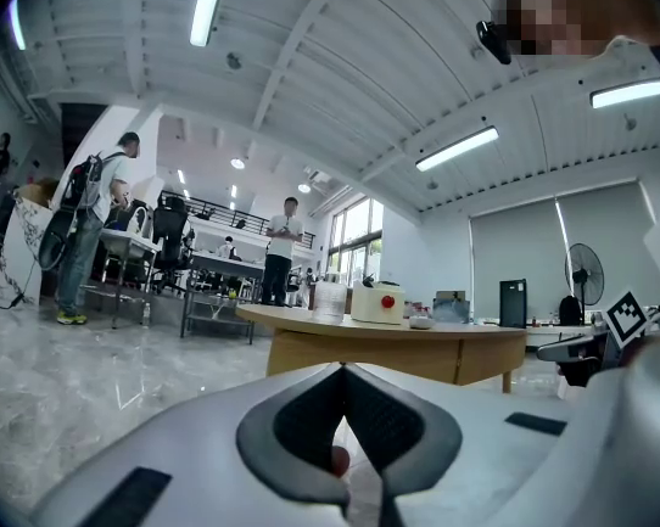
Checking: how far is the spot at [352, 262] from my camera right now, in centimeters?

614.0 cm

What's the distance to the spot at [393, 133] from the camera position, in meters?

2.285 m

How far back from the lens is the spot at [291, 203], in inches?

100.1 in

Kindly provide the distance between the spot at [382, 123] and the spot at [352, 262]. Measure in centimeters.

441.6 cm

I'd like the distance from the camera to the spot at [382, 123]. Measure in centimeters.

216.1 cm

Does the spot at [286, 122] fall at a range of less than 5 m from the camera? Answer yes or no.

yes

